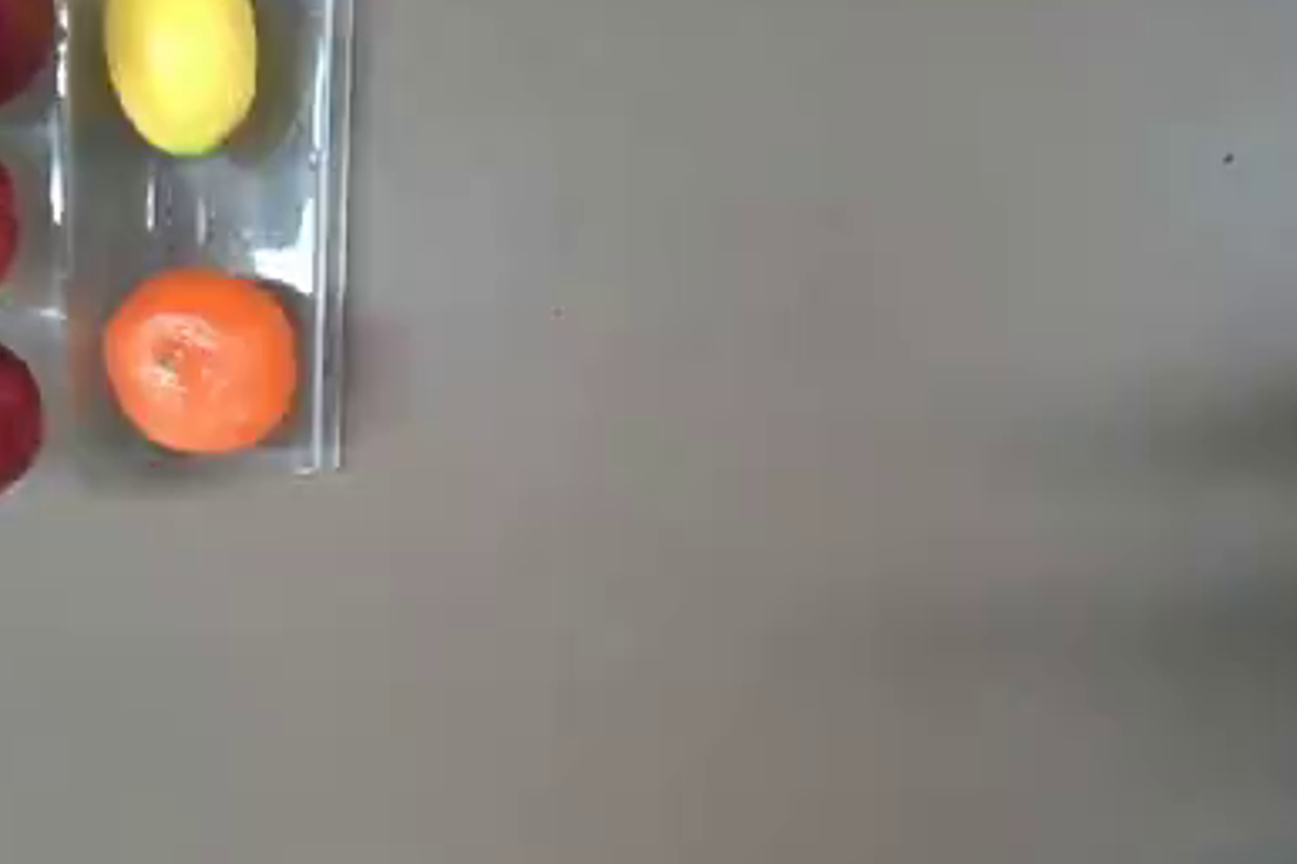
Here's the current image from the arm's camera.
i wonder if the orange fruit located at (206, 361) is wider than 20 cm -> no
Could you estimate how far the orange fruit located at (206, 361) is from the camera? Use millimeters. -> around 508 mm
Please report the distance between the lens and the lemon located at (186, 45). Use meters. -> around 0.485 m
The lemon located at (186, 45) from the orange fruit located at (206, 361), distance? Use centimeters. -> around 11.7 cm
